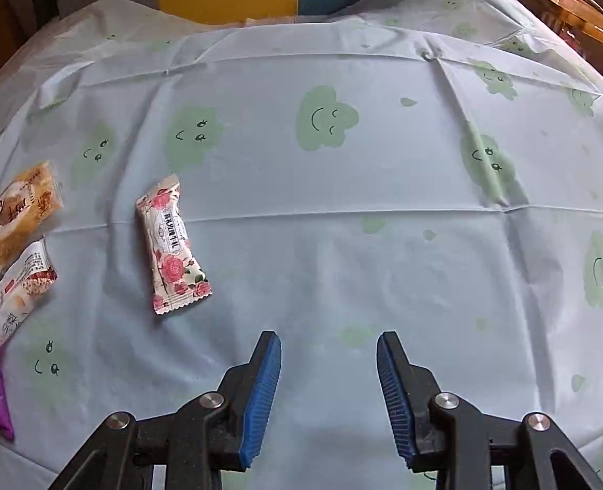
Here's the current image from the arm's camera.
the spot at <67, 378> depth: 14.4 cm
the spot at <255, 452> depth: 7.1 cm
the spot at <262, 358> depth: 9.9 cm
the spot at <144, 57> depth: 27.5 cm
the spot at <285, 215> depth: 18.6 cm
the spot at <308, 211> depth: 18.6 cm
